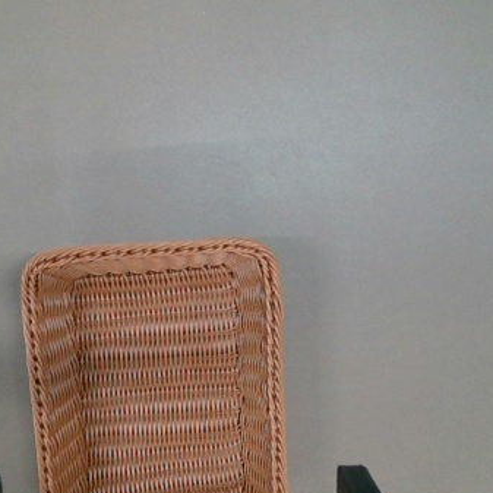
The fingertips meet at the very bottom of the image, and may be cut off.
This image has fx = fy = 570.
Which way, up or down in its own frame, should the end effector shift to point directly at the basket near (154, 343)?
Down
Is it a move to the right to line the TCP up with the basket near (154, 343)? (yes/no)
No
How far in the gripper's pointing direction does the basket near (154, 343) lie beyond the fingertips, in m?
Around 0.435 meters
